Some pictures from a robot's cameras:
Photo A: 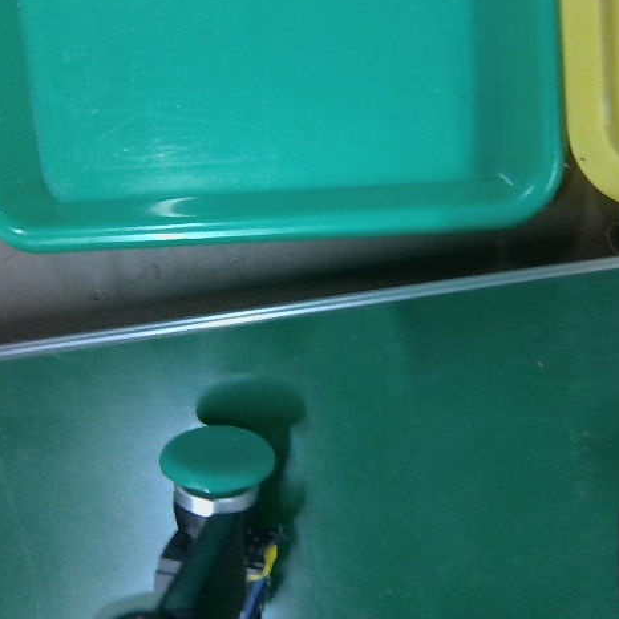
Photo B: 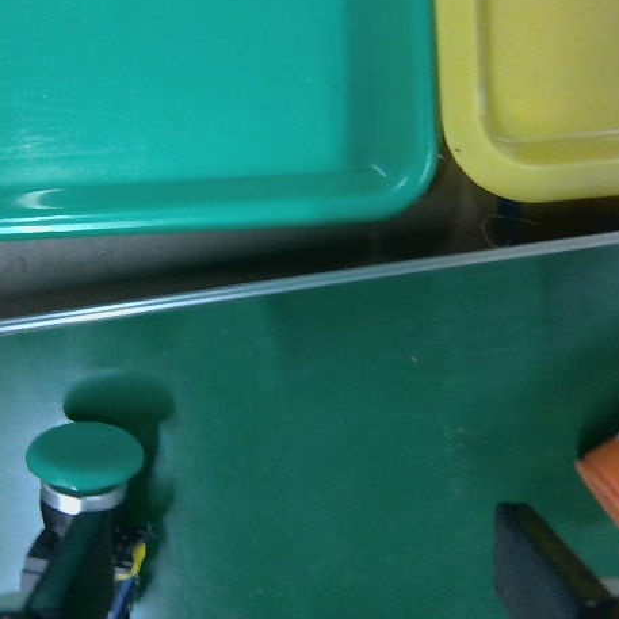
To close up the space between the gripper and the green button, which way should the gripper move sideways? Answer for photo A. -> left
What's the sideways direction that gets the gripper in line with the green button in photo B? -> left
